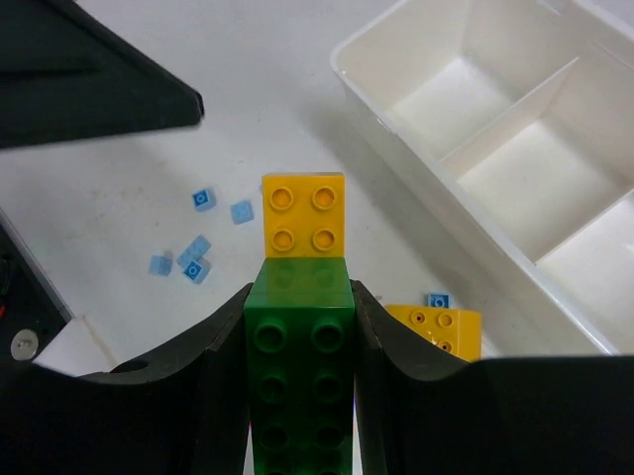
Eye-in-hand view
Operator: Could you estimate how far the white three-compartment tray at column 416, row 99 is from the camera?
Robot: about 34.5 cm
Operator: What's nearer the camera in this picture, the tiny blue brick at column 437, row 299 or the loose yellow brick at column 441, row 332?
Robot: the loose yellow brick
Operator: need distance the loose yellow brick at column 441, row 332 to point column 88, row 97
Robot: about 21.2 cm
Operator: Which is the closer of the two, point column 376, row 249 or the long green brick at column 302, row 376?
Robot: the long green brick at column 302, row 376
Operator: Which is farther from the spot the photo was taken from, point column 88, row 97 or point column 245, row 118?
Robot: point column 245, row 118
